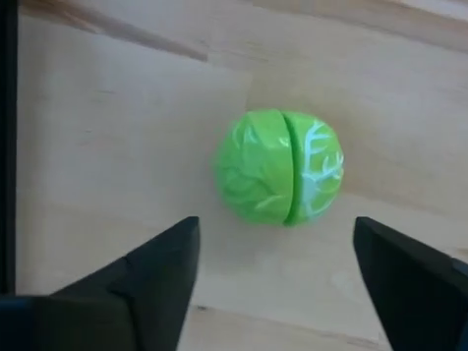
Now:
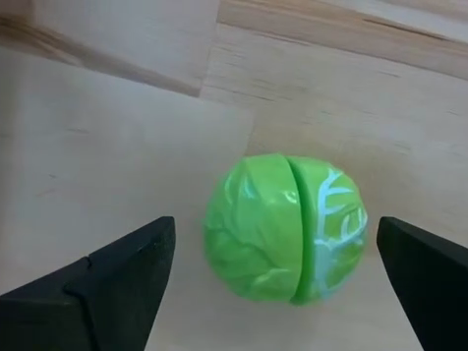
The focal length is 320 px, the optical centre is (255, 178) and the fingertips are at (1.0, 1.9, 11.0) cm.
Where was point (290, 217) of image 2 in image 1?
[284, 156]
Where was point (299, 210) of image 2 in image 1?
[290, 151]
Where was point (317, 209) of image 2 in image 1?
[304, 151]
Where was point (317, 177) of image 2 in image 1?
[304, 126]
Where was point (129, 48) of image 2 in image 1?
[144, 18]
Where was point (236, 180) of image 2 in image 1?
[241, 130]
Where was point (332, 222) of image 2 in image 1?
[316, 160]
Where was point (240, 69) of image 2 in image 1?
[240, 35]
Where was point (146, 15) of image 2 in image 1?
out of view
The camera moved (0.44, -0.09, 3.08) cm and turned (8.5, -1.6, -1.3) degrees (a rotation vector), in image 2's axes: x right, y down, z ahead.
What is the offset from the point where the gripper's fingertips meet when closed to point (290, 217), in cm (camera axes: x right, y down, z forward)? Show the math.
Match in image 1: (284, 156)
Lens distortion: small, but the parallax is too slight for a reliable depth
Depth ~ 9.4 cm
Right of the camera = (x - centre x) * depth / focal length = (290 - 255) * 9.4 / 320 = 1.0 cm
Down from the camera = (y - centre y) * depth / focal length = (217 - 178) * 9.4 / 320 = 1.1 cm
Offset = (right, down, depth) - fingertips = (1.0, 1.1, 9.4) - (1.0, 1.9, 11.0) = (0.0, -0.8, -1.6) cm
Between the fingers? maybe
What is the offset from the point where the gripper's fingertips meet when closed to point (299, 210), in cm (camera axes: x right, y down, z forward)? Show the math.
Match in image 1: (290, 151)
Lens distortion: small, but the parallax is too slight for a reliable depth
Depth ~ 9.4 cm
Right of the camera = (x - centre x) * depth / focal length = (299 - 255) * 9.4 / 320 = 1.3 cm
Down from the camera = (y - centre y) * depth / focal length = (210 - 178) * 9.4 / 320 = 0.9 cm
Offset = (right, down, depth) - fingertips = (1.3, 0.9, 9.4) - (1.0, 1.9, 11.0) = (0.3, -1.0, -1.6) cm
Between the fingers? maybe
